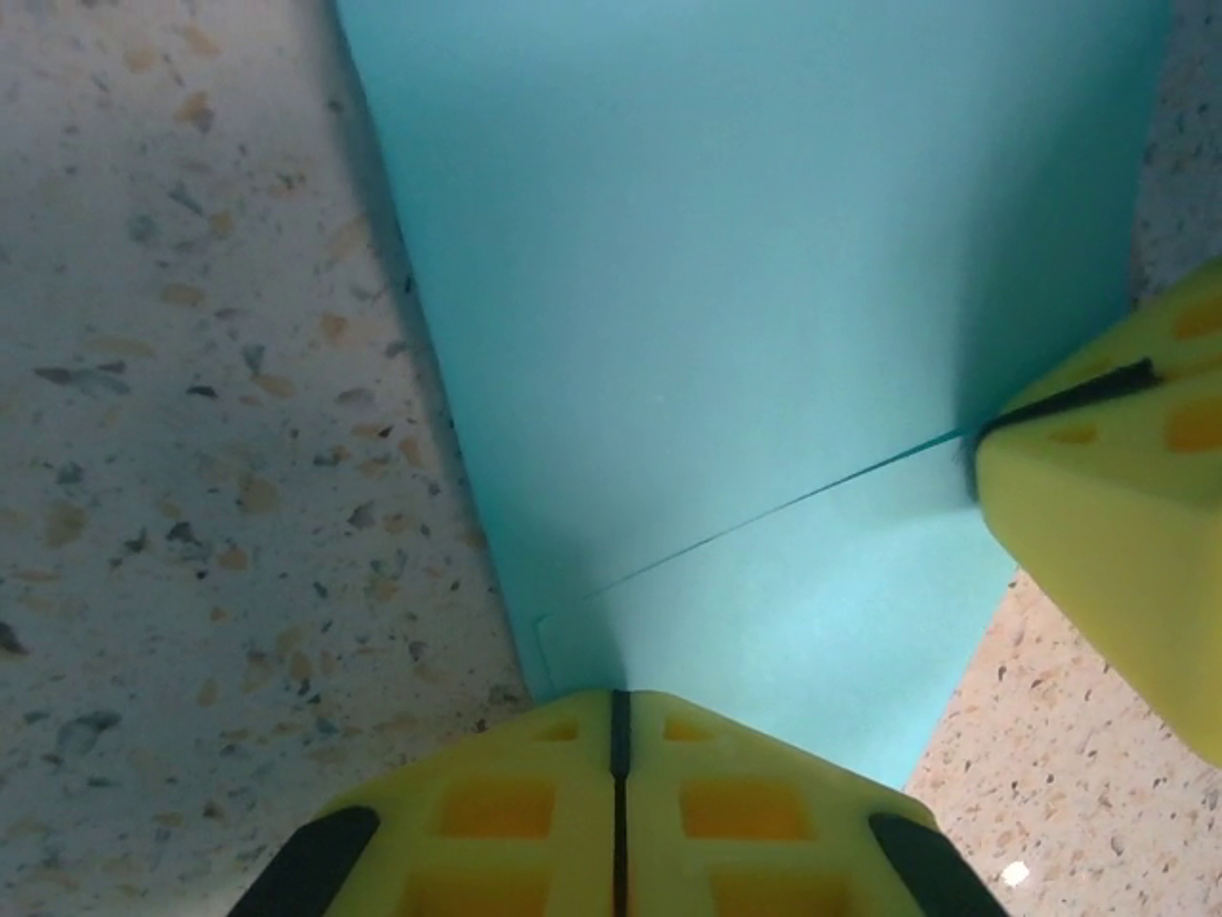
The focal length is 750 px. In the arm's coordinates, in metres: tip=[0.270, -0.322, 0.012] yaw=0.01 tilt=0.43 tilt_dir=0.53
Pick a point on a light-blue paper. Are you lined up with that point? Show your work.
Light-blue paper: at (739, 249)
Going straight down, the gripper lands at: (616, 723)
Offset right in the picture ≈ 0.015 m
Offset up in the picture ≈ 0.059 m
Picture right, in the arm's axes = (cos(yaw), sin(yaw)) = (cos(0.01), sin(0.01)) = (1.000, 0.010)
Picture up, in the arm's axes = (-sin(yaw), cos(yaw)) = (-0.010, 1.000)
Move = offset right × picture right + offset up × picture up = 0.015 × (1.000, 0.010) + 0.059 × (-0.010, 1.000) = (0.014, 0.059) m
Target = tip + move = (0.270, -0.322) + (0.014, 0.059) = (0.284, -0.263) m
Length of the move = √(0.014² + 0.059²) = 0.061 m
Lined up (within 0.02 m)? 0.061 ≥ 0.02, so no
